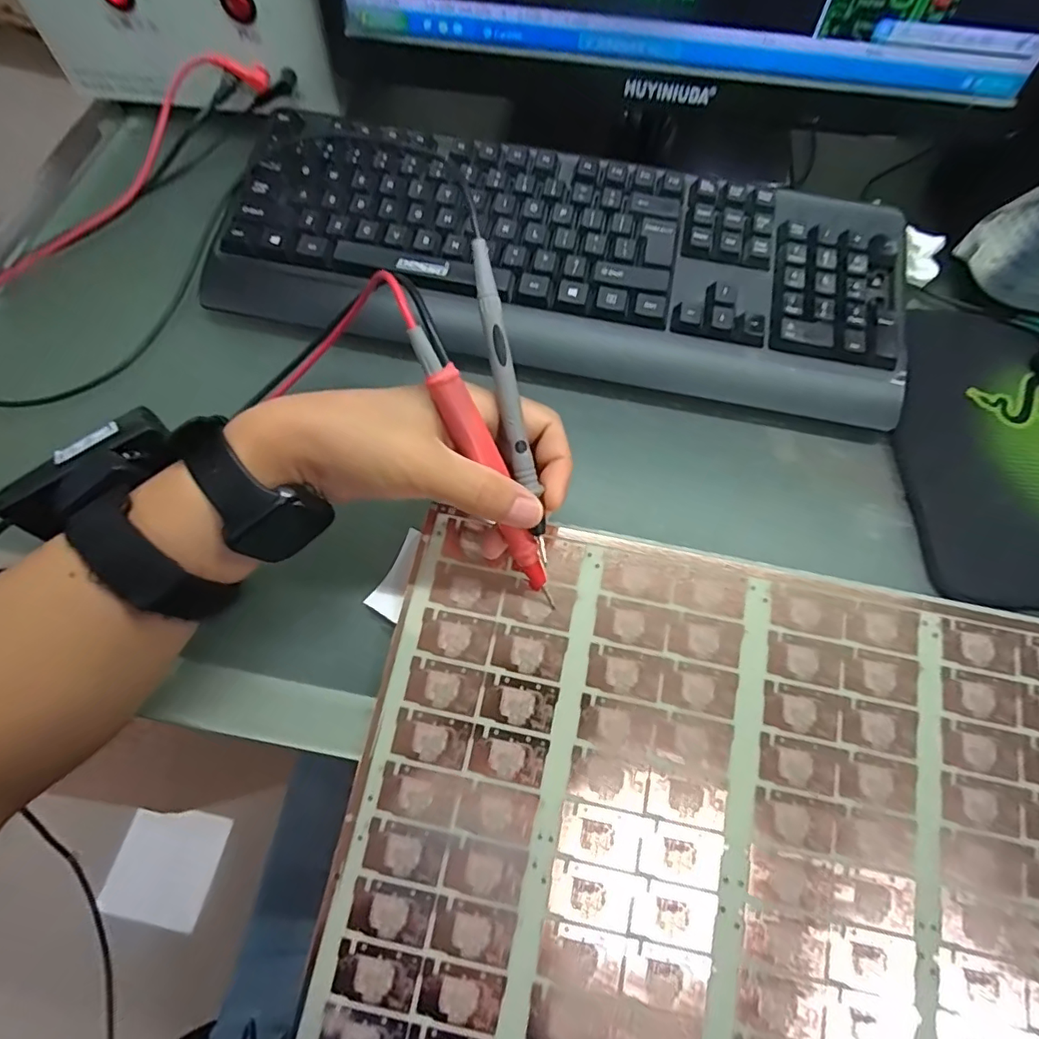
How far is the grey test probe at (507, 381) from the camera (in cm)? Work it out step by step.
Endpoints: (472, 239), (528, 490)
Actual span ≈ 11.5 cm
Span in the image = √((528 - 472)² + (490 - 239)²) = 257 px
Focal length ≈ 540 px
Depth = focal length × actual span / span in the image = 540 × 11.5 / 257 = 24.2 cm
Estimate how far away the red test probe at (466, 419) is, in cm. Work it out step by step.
Endpoints: (387, 277), (549, 597)
Actual span ≈ 16.2 cm
Span in the image = √((549 - 387)² + (597 - 277)²) = 359 px
Depth = focal length × actual span / span in the image = 540 × 16.2 / 359 = 24.4 cm
